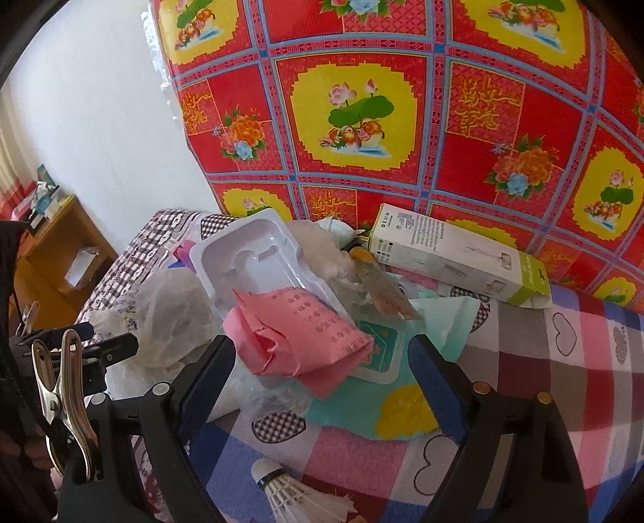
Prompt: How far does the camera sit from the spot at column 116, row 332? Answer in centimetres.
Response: 18.3

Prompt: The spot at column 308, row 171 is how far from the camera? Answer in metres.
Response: 0.256

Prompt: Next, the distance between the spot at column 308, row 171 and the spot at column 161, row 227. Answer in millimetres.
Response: 307

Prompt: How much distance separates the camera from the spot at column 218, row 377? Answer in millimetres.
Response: 89

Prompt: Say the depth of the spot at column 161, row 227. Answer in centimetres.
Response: 38.0

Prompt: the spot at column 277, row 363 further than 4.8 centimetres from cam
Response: yep

